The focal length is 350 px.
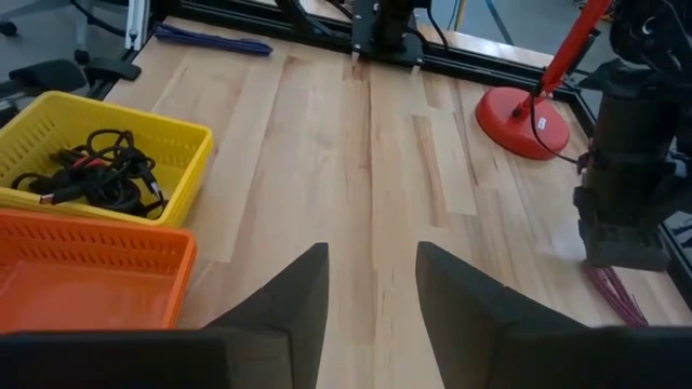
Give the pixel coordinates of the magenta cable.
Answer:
(620, 291)

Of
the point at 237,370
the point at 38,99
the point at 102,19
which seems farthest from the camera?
the point at 102,19

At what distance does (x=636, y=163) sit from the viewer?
312 mm

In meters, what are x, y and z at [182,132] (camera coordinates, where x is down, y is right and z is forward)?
(-0.061, -0.152, 0.330)

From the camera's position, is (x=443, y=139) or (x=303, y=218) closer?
(x=303, y=218)

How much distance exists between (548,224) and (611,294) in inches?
4.05

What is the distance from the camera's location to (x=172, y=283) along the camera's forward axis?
11.59 inches

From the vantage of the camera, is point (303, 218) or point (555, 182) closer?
point (303, 218)

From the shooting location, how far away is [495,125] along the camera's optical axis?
531mm

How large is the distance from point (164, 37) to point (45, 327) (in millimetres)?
425

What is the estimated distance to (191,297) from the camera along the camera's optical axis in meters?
0.304

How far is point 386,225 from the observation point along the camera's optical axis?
39.4cm

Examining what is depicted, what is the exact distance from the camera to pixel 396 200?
420 millimetres

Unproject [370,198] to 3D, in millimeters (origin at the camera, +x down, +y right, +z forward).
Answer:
(1, 32, 414)

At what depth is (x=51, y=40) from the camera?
5.737 feet

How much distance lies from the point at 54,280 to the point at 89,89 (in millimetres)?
278

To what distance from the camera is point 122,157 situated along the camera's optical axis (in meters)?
0.290

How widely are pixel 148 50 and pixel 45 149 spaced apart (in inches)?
9.88

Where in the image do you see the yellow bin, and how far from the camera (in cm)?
(162, 136), 33.5 cm
